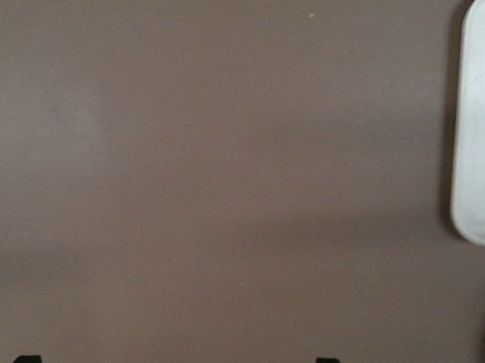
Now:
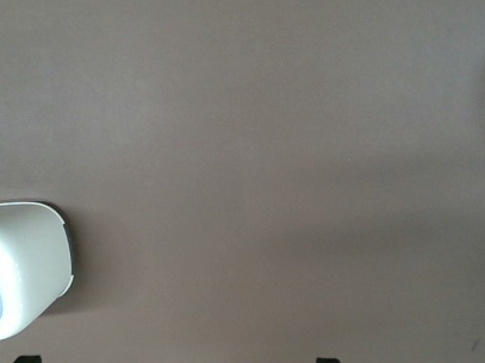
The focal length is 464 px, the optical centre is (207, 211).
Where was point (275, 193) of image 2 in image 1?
[137, 325]
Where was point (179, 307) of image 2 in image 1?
out of view
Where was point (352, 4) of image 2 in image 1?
[246, 70]
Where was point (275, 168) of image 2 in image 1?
[137, 292]
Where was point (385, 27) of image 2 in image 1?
[293, 106]
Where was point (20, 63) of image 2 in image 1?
out of view
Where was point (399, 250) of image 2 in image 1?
out of view
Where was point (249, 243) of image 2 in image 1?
out of view
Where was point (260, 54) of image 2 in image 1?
[115, 135]
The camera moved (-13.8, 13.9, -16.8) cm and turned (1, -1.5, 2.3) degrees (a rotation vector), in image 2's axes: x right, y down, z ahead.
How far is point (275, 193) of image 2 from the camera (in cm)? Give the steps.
Match in image 1: (137, 325)
Lens distortion: small
Corrected for the turn = (137, 325) rotated by (-1, 1.5, -2.3) degrees = (154, 336)
Parallax in y = 336 - 193 = 143 px
Pixels from centre = 336 - 211 = 125 px
Depth = (focal length * move down - pixels from centre * move ahead) / parallax = (464 * 13.9 - 125 * (-16.8)) / 143 = (6449.6 - (-2100)) / 143 = 8549.6 / 143 = 59.8 cm
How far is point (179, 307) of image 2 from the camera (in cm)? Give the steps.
Match in image 1: out of view, so can't triangulate
Depth by eye: about 62.5 cm
